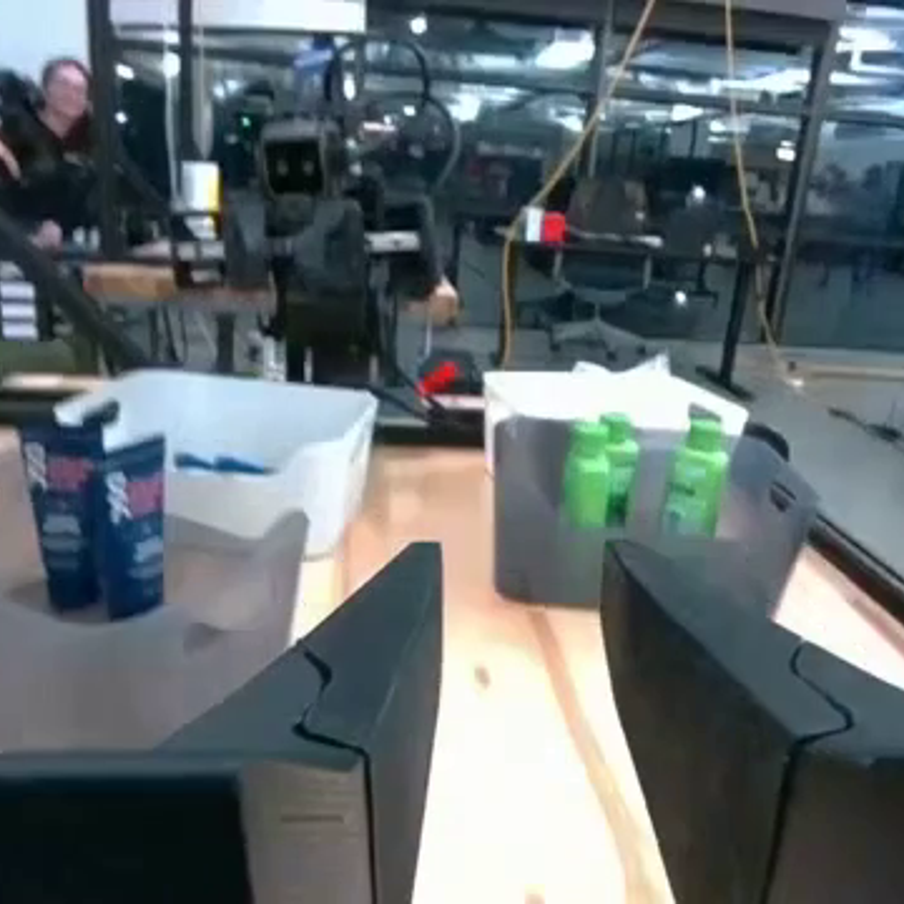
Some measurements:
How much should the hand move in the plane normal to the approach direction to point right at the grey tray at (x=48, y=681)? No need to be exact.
The gripper should go 6 in to the left and 5 in down.
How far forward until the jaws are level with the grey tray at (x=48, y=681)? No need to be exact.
Approx. 6 in.
